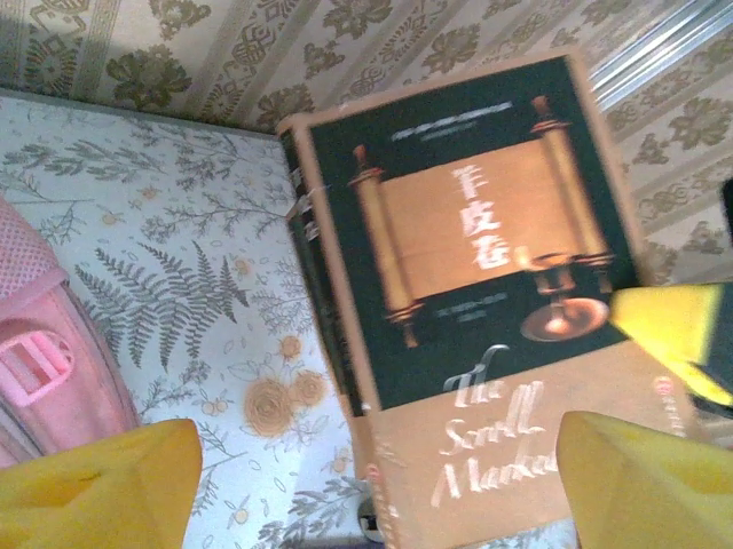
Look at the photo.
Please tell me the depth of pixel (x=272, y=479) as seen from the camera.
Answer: 13.0 inches
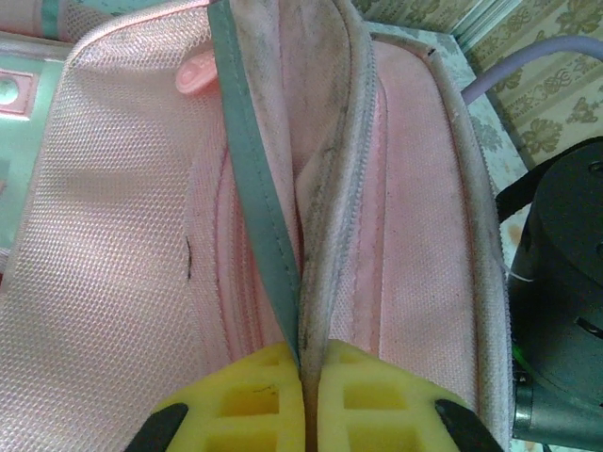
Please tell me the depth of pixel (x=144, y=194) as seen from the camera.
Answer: 5.5 inches
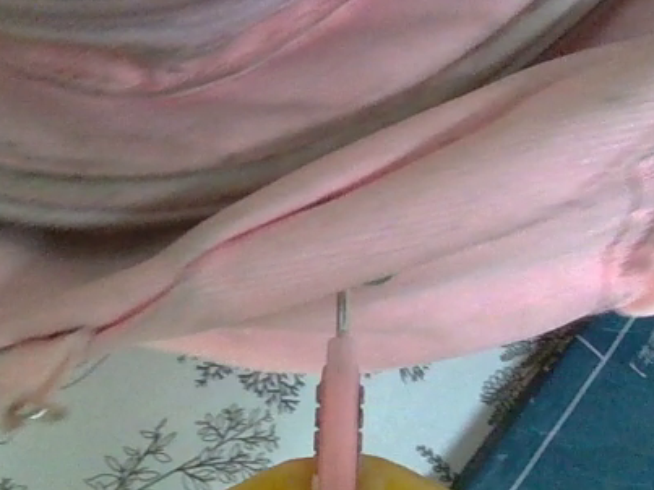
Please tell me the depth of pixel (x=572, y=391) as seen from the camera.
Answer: 6.0 inches
